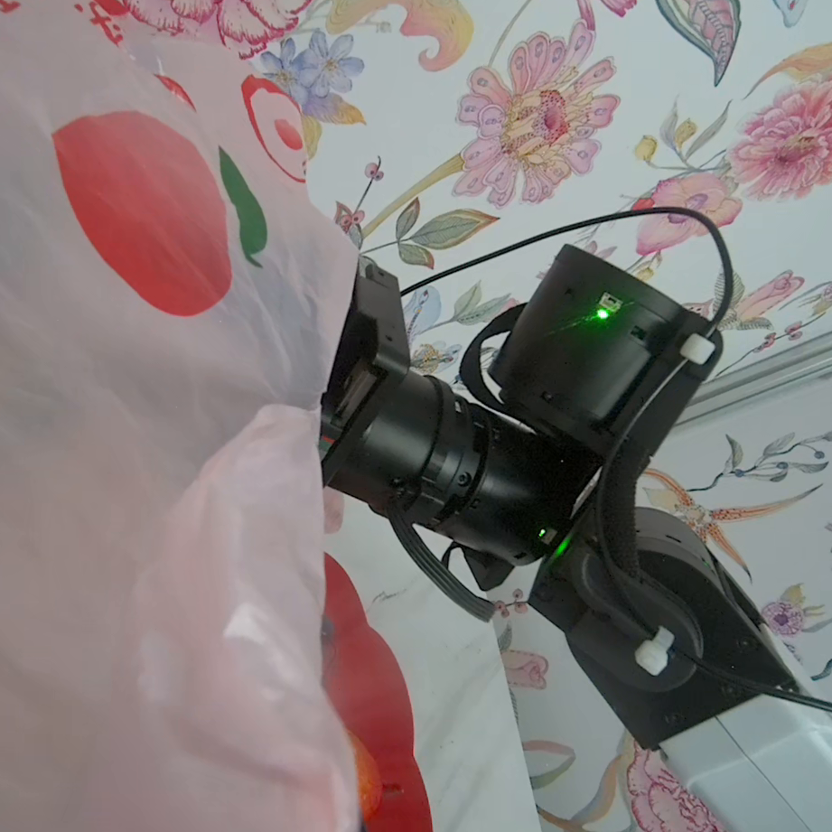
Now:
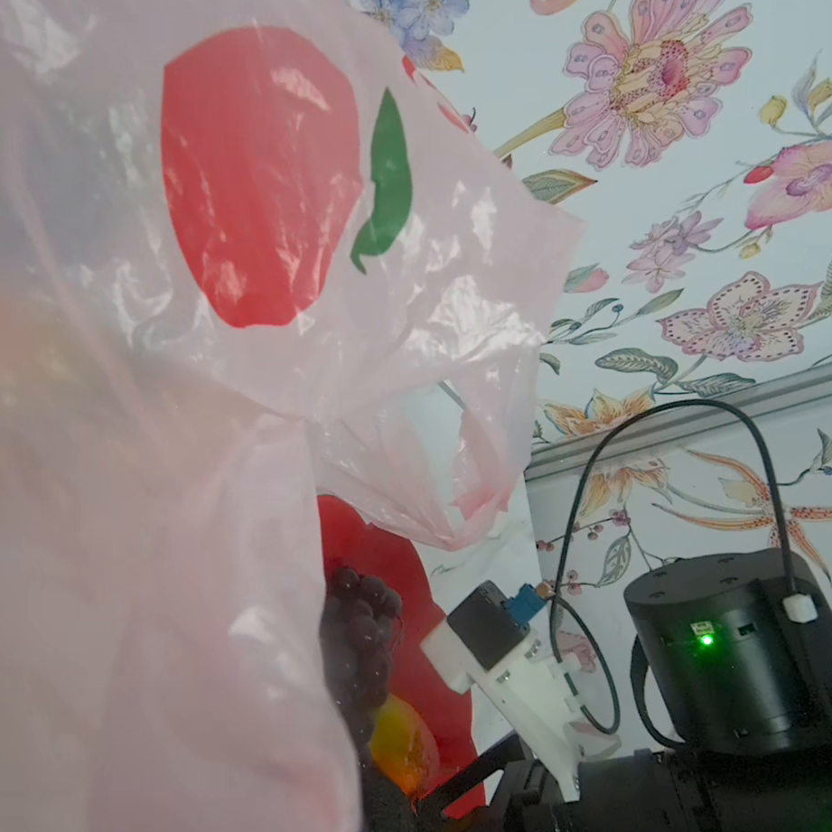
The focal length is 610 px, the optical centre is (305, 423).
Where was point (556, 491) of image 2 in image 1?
hidden
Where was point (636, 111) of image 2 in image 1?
[526, 154]
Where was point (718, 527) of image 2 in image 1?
hidden
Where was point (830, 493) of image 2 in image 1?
[742, 494]
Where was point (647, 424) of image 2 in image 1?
hidden
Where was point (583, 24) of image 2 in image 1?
[468, 79]
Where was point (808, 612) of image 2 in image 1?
moved
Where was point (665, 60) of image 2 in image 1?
[545, 108]
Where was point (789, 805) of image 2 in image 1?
moved
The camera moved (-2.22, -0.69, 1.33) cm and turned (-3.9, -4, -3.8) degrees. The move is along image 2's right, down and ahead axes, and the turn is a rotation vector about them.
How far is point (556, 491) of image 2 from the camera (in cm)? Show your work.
In image 1: hidden, so can't triangulate
Estimated depth ≈ 92.5 cm
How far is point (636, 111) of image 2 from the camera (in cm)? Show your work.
In image 1: (526, 154)
Lens distortion: small, but non-square pixels can throw off triangulation
Estimated depth ≈ 50.4 cm
